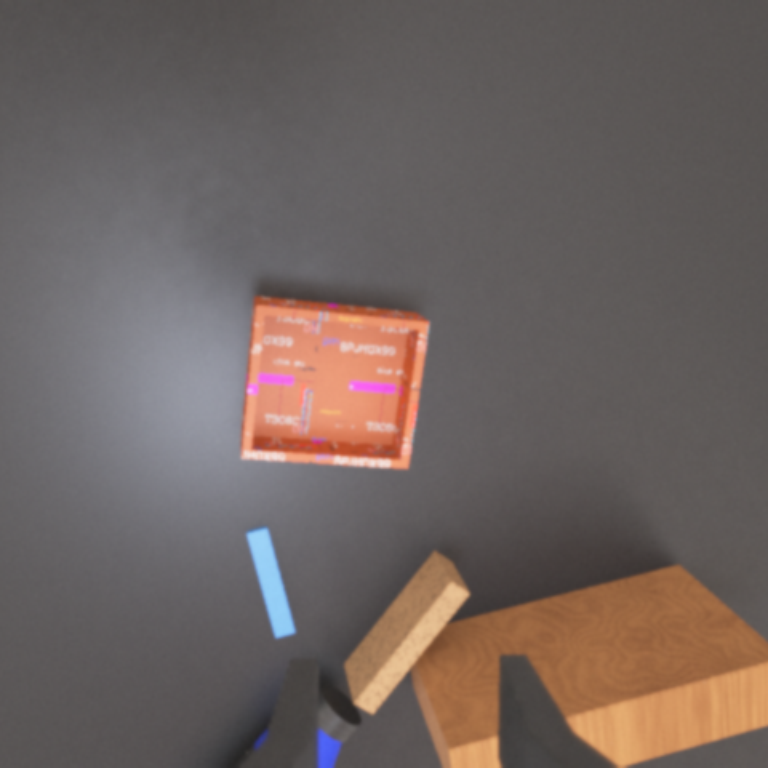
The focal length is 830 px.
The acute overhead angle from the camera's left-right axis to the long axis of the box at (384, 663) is 52°.
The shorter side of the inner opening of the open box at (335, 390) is 71 mm.
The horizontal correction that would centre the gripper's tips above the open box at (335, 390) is 29 mm.
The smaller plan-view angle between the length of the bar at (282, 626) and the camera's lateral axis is 78°.
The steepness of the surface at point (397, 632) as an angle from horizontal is 90°.
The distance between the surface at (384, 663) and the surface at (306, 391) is 158 mm.
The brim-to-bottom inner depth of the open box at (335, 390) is 25 mm.
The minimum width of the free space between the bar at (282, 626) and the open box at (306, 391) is 50 mm.
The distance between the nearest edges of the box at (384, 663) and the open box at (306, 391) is 68 mm.
